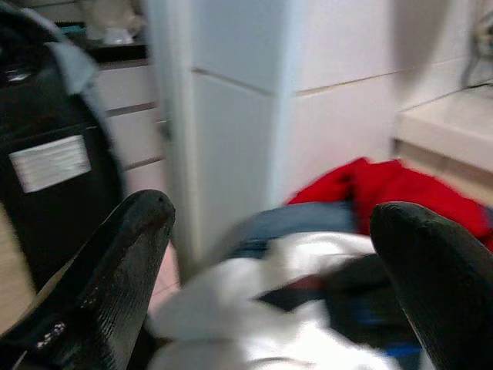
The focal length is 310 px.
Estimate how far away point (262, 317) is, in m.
0.185
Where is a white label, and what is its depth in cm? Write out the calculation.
Position in the image: (43, 166)
Endpoints: (45, 144), (56, 183)
Size in pixels = √((56 − 45)² + (183 − 144)²) = 41 px
Actual size ≈ 4.7 cm
Depth = focal length × actual size / size in pixels = 310 × 4.7 / 41 = 35.5 cm
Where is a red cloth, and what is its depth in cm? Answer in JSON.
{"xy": [370, 184], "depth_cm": 26.8}
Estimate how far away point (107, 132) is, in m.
0.397
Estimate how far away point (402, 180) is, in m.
0.258
